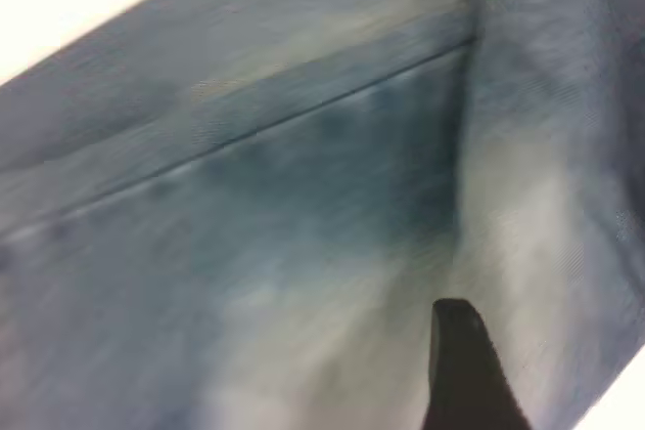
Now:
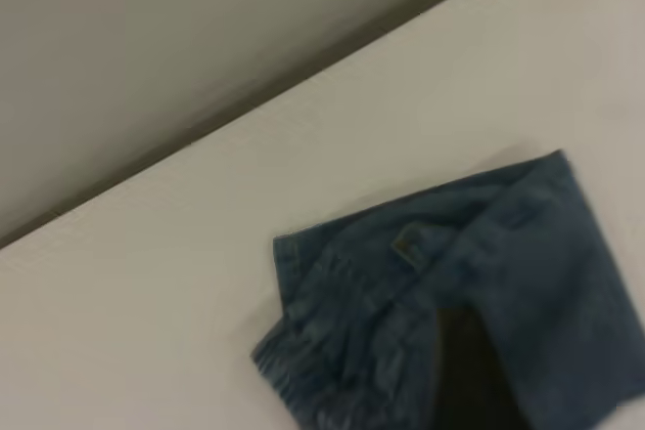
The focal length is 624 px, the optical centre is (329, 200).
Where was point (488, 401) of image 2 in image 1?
on the gripper
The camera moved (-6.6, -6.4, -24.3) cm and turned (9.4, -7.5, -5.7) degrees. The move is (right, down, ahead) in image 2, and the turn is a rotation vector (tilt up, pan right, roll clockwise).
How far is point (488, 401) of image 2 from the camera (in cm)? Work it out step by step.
In image 1: it moves with the camera, so can't triangulate
Depth by eye ≈ 9.0 cm
